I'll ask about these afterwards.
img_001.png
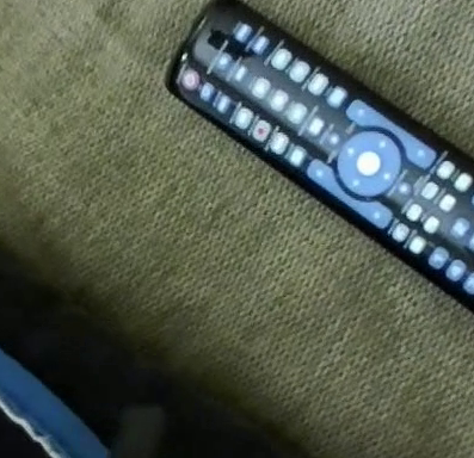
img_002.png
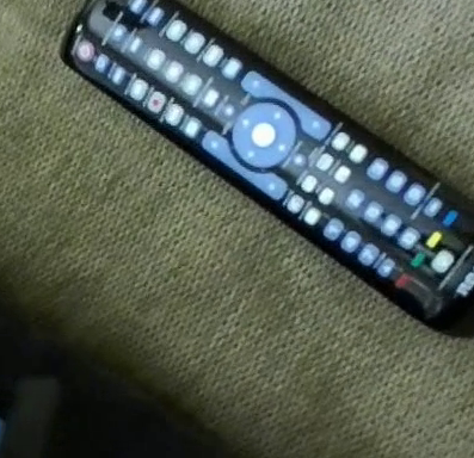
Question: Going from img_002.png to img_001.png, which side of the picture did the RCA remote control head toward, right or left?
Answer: right

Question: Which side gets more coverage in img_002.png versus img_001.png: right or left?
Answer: right

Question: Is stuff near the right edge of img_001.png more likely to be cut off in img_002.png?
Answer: no

